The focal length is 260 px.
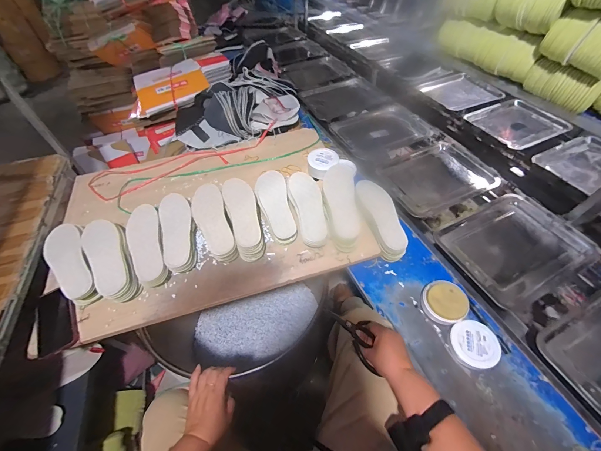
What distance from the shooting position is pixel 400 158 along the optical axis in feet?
3.302

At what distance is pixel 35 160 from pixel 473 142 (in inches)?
63.57

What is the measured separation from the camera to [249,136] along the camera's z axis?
3.306ft

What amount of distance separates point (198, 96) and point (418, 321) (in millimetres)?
1087

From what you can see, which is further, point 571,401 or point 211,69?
point 211,69

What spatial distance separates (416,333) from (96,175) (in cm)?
114.0

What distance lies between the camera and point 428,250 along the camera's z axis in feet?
2.586

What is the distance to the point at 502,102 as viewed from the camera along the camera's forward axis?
3.946 ft

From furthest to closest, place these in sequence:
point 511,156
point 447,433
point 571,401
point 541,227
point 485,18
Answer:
point 511,156 > point 541,227 > point 485,18 > point 571,401 > point 447,433

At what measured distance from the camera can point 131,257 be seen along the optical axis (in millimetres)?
675

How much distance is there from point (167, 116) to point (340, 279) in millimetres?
1044

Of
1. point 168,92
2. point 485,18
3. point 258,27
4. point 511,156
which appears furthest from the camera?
point 258,27

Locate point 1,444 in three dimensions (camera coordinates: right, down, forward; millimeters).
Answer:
(-721, 527, 635)

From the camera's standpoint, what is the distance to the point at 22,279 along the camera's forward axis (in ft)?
2.046

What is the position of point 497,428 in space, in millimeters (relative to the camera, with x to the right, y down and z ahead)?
(400, 411, 534)

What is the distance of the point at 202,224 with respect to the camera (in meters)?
0.711

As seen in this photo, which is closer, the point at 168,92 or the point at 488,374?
the point at 488,374

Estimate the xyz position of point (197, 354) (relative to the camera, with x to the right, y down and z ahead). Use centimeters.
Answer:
(-40.0, 50.1, 102.0)

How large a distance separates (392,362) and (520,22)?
2.361ft

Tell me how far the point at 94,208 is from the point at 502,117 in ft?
5.418

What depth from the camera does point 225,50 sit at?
1665 mm

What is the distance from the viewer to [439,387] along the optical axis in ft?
1.865

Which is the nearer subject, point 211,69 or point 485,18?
point 485,18
